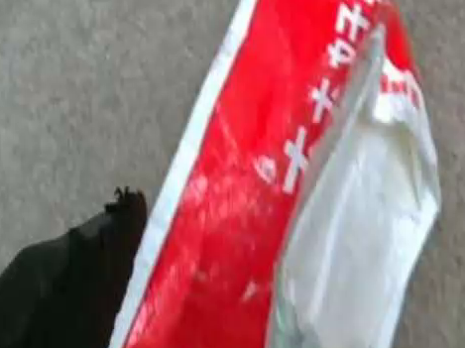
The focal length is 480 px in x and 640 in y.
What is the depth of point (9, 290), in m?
0.084
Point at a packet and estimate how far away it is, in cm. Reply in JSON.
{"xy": [244, 250], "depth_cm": 17.6}
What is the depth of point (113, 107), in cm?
20.1
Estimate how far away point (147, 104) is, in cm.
20.2
